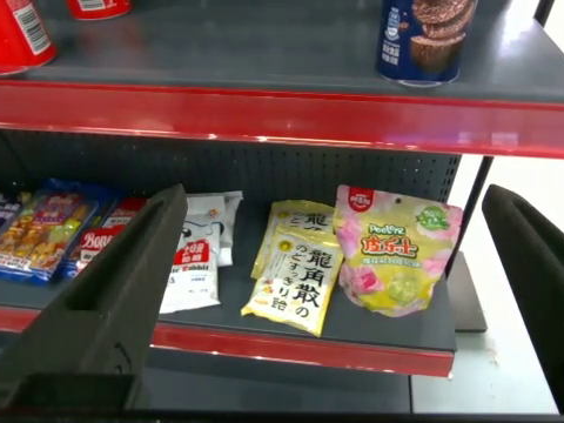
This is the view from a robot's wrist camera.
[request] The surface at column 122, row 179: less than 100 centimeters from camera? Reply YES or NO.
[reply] YES
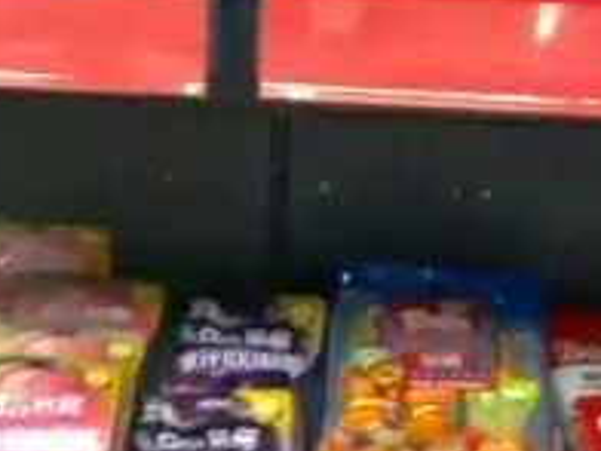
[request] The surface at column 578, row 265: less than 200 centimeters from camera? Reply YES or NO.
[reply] YES
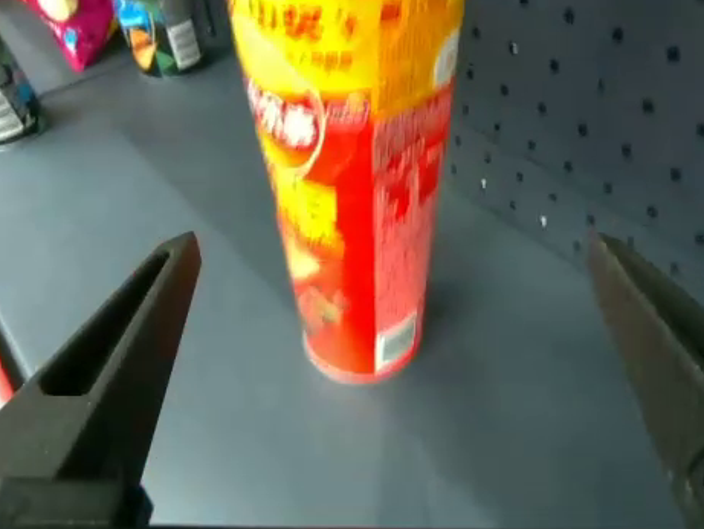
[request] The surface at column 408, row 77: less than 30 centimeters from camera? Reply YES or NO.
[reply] YES
